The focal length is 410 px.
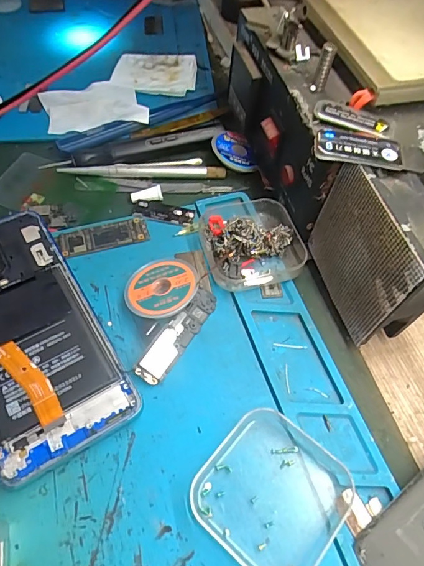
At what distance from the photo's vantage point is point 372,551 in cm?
18.9

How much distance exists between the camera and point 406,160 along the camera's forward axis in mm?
204

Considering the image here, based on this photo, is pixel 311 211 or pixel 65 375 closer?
pixel 65 375

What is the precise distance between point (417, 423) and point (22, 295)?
24.2cm

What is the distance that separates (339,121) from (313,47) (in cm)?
6.7

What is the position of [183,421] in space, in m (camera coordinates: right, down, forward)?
(-0.015, 0.074, 0.218)

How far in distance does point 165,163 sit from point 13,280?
0.143m

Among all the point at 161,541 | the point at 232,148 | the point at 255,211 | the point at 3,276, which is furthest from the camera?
the point at 232,148

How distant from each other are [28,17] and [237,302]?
0.390 metres

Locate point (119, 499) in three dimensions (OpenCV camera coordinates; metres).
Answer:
(-0.045, 0.105, 0.197)

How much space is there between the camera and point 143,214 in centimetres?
28.8

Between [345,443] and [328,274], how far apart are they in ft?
0.333

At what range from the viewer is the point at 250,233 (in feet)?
0.850

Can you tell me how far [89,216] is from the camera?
294 mm

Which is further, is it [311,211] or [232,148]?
[232,148]

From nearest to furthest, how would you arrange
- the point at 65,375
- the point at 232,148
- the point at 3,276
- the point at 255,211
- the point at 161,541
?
the point at 161,541 → the point at 65,375 → the point at 3,276 → the point at 255,211 → the point at 232,148

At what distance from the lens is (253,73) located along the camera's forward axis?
0.271m

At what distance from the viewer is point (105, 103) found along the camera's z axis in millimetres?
339

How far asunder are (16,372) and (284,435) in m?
0.147

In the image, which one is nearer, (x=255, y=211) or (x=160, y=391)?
(x=160, y=391)

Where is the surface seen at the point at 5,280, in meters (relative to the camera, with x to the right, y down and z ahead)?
(-0.127, -0.001, 0.249)

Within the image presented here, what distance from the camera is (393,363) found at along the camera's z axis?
248mm

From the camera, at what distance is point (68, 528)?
18.9 cm
